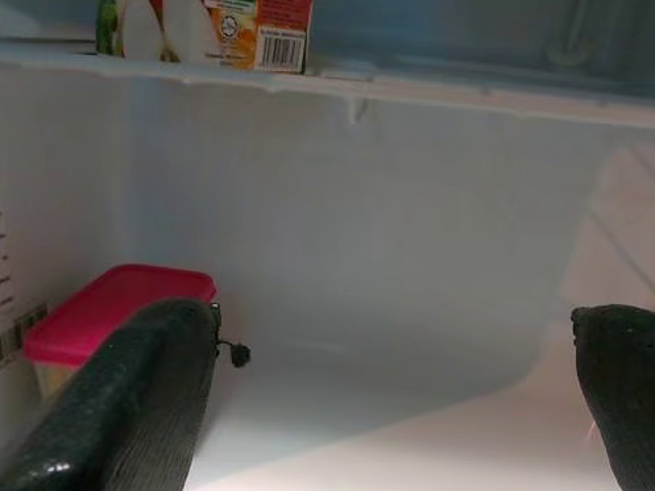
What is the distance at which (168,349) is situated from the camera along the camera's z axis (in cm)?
7.5

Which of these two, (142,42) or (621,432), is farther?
(142,42)

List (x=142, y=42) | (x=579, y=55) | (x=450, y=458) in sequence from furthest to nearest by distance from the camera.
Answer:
(x=579, y=55) > (x=450, y=458) > (x=142, y=42)

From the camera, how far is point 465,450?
287 millimetres

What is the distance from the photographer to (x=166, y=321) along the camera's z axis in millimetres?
79

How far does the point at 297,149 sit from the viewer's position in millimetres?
309

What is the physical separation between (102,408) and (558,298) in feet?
1.007

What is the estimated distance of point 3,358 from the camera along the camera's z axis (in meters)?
0.258

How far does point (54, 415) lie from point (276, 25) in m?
0.207

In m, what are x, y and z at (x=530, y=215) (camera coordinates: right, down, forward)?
(0.118, -0.018, 0.305)

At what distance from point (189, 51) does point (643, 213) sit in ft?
0.819

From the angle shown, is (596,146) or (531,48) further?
(531,48)

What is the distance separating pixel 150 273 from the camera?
1.010 ft

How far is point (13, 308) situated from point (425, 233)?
0.220 metres

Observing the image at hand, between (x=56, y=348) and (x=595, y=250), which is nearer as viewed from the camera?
(x=56, y=348)

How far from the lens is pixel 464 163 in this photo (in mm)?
299

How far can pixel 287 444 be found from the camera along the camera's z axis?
0.931 ft

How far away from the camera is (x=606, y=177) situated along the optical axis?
287mm

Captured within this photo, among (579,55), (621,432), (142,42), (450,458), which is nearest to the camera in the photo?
(621,432)

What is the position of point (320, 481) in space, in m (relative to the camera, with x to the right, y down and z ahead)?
(-0.003, 0.118, 0.263)

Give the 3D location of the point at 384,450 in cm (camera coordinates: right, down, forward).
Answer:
(3.1, 11.2, 28.4)

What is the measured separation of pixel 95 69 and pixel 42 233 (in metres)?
0.105

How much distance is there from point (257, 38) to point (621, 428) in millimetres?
202
